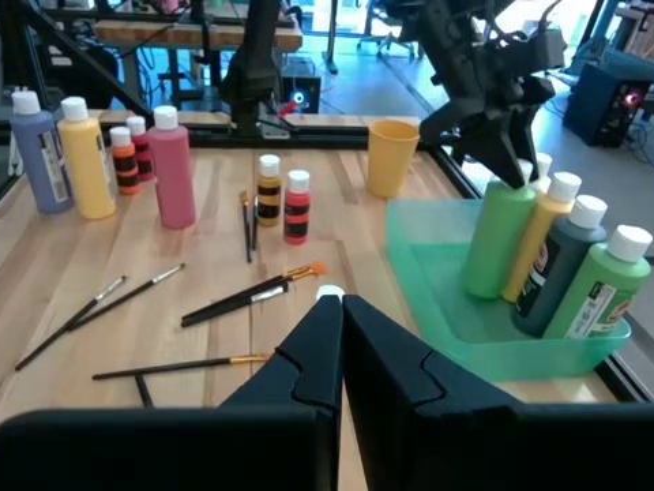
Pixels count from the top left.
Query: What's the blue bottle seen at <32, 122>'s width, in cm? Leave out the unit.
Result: 5.1
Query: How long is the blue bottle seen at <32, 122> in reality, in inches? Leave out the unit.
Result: 6.4
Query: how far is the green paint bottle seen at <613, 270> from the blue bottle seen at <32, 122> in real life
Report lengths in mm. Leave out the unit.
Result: 655
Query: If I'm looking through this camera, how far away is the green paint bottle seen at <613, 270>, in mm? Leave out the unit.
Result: 376
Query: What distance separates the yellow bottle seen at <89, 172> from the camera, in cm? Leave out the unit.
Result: 57.9
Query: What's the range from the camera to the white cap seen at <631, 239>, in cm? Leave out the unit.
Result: 36.9
